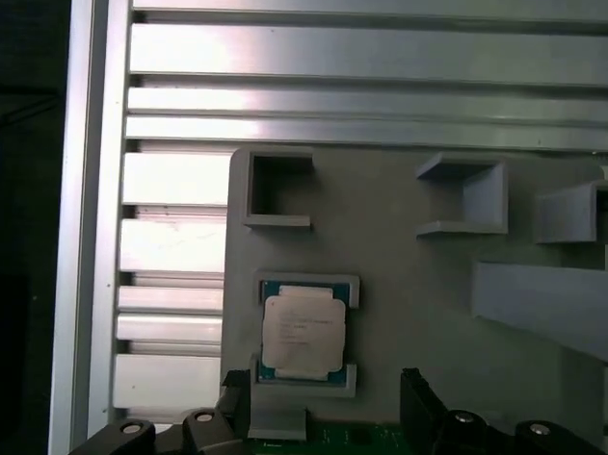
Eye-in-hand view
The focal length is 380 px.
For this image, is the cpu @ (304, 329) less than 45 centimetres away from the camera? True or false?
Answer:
True.
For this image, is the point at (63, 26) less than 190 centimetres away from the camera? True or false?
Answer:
True.
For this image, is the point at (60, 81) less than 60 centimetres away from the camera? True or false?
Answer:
False.
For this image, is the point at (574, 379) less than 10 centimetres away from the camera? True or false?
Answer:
False.
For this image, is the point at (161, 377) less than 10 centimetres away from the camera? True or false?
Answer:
False.
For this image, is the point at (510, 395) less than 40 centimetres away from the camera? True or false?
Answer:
True.
